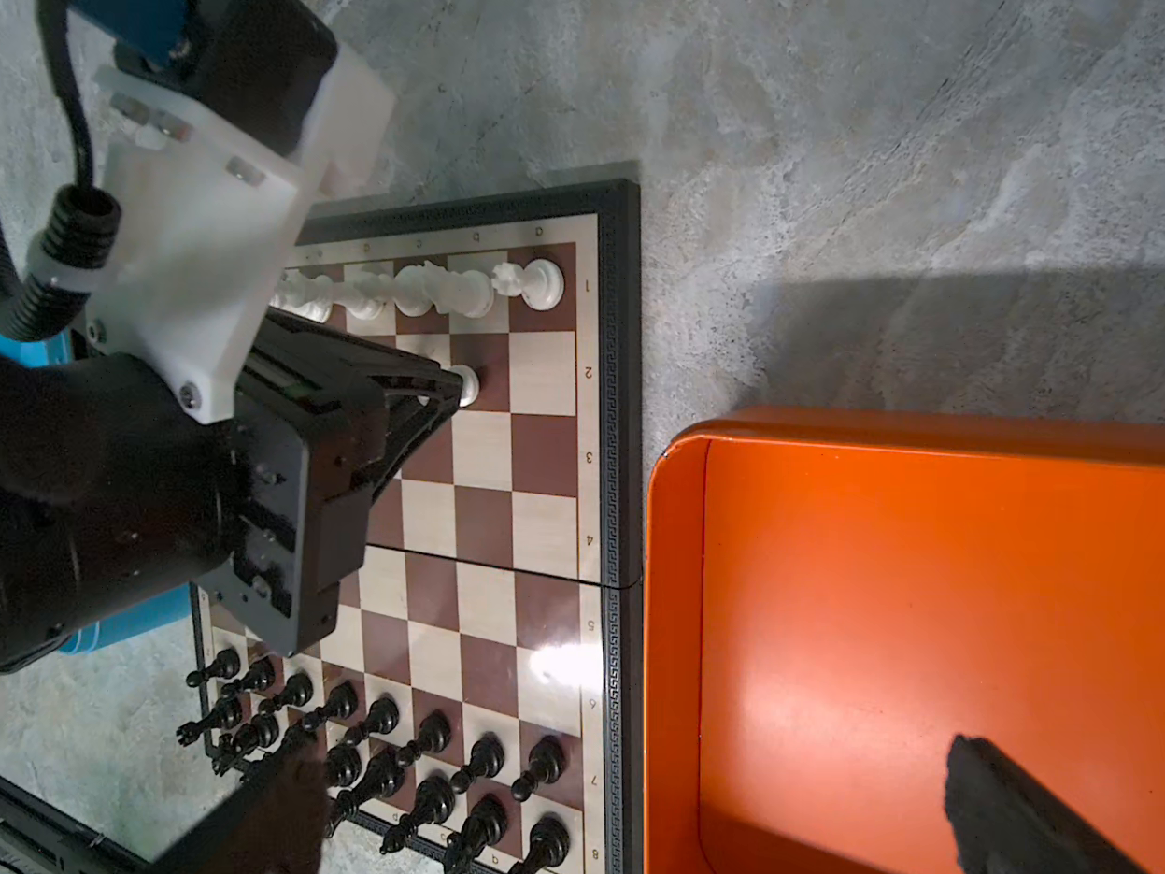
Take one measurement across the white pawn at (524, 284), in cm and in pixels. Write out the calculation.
Physical size ≈ 2.7 cm
Edge pixels: (492, 284), (563, 284)
Size in the image = 563 - 492 = 71 px
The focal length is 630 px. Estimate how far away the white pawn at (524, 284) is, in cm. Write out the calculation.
Distance from the camera = focal length * physical size / size in the image = 630 * 2.7 / 71 = 24.0 cm
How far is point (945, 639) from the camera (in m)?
0.208
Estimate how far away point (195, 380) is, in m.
0.144
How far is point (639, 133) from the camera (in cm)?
24.1
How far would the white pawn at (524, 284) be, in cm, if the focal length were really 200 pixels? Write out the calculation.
Distance from the camera = focal length * physical size / size in the image = 200 * 2.7 / 71 = 7.6 cm
